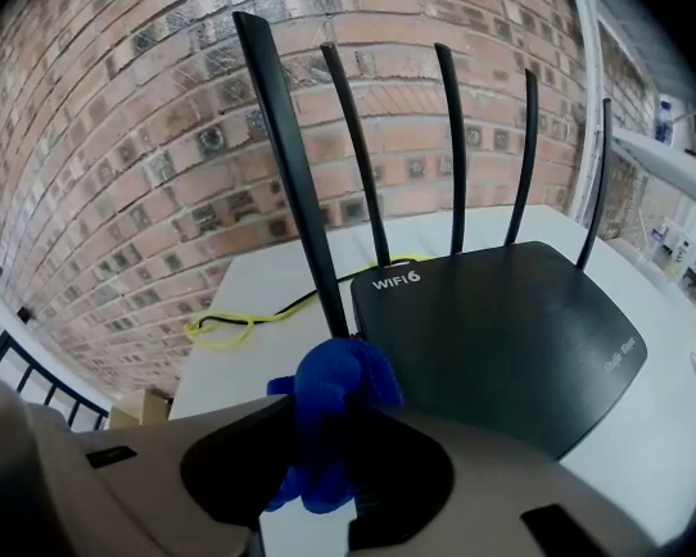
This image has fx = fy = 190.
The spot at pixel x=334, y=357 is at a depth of 0.10 m.
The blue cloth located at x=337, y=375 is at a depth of 0.10 m.
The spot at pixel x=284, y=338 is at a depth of 0.19 m.
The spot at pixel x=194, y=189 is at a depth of 0.27 m.
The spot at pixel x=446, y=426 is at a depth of 0.06 m.
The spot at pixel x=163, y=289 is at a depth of 0.36 m.
